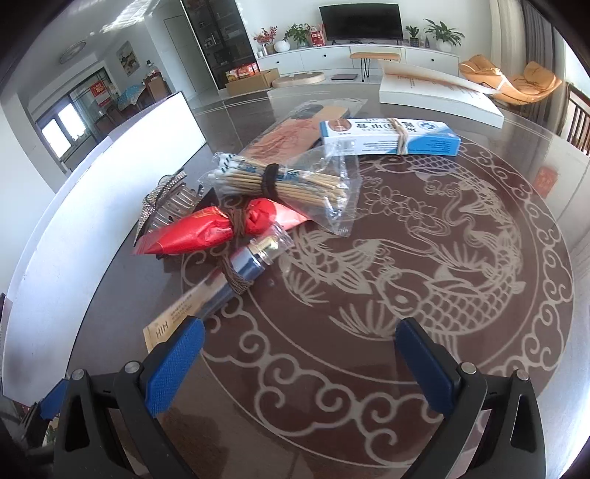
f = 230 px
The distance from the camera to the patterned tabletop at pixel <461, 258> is 0.123 m.
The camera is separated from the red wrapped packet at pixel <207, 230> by 0.134 m.
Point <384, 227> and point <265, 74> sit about 2.909 m from each other.
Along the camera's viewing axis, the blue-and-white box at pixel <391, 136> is 0.171 m out.
